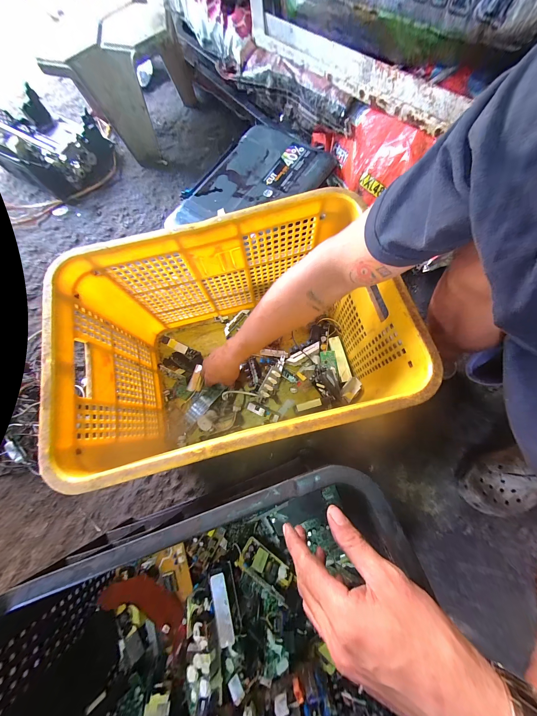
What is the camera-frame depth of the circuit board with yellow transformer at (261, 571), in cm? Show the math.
Opposite edges: (239, 554), (294, 588)
Real size across the view ≈ 10.5 cm
Size in pixels = √((294 - 239)² + (588 - 554)²) = 65 px
Focal length ≈ 230 px
Distance = focal length × real size / size in pixels = 230 × 10.5 / 65 = 37.2 cm
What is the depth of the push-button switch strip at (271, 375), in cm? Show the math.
Opposite edges: (284, 356), (261, 399)
Real size across the view ≈ 11.7 cm
Size in pixels = √((284 - 261)² + (399 - 356)²) = 49 px
Distance = focal length × real size / size in pixels = 230 × 11.7 / 49 = 54.9 cm
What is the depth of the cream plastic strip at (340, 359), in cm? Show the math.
Opposite edges: (332, 336), (347, 381)
Real size across the view ≈ 11.6 cm
Size in pixels = √((347 - 332)² + (381 - 336)²) = 47 px
Distance = focal length × real size / size in pixels = 230 × 11.6 / 47 = 56.8 cm
